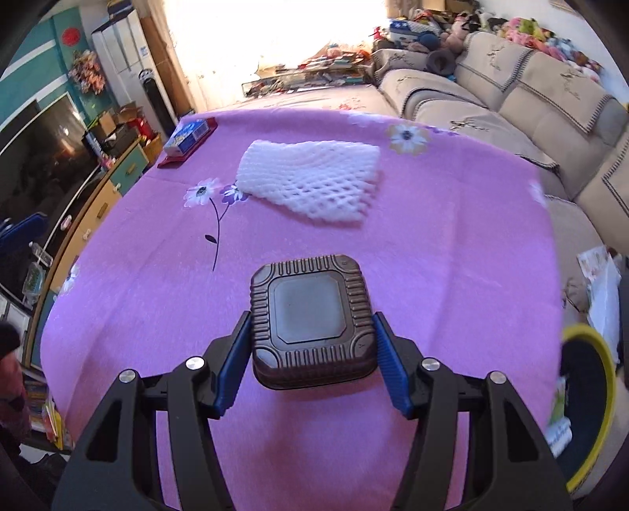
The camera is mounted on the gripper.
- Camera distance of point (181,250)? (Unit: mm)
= 217
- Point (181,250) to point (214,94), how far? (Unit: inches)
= 112.0
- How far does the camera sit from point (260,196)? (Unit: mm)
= 236
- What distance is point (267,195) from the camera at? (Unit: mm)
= 229
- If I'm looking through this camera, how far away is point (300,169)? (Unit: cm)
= 22.5
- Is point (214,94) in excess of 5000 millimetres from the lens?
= no
